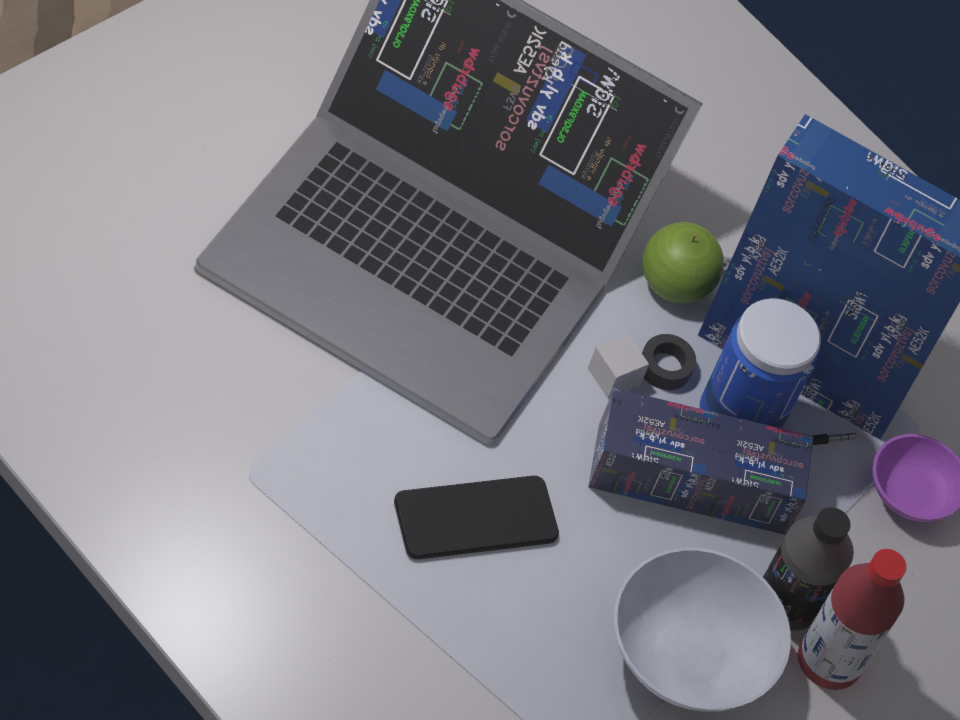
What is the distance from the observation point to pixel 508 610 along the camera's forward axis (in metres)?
2.493

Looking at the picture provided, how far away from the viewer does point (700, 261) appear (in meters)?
2.658

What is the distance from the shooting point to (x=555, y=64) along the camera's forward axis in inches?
104.19

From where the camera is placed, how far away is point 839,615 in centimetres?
242.3

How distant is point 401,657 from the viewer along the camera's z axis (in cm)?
245.0

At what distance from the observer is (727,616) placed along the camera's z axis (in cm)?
251.8

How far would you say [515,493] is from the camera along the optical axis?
8.369 ft

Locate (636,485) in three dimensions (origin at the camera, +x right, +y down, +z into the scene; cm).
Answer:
(14.2, 11.4, 256.2)

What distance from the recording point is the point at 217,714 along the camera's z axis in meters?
2.388

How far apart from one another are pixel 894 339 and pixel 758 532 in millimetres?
216

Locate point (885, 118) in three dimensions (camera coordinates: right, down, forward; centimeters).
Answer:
(56.3, -33.5, 391.0)

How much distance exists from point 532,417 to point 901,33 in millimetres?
1585

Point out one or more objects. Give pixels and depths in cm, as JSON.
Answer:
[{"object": "laptop", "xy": [456, 201], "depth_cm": 271.4}, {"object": "bottle", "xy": [853, 621], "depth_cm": 241.2}]

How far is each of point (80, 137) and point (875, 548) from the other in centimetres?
84.6

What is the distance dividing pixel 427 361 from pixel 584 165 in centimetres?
24.4

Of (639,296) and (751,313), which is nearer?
(751,313)
